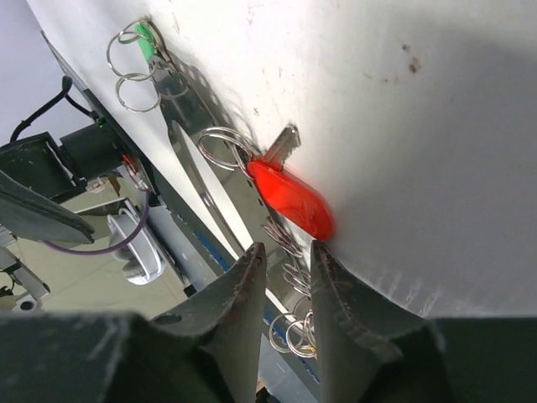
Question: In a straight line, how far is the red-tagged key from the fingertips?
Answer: 0.023m

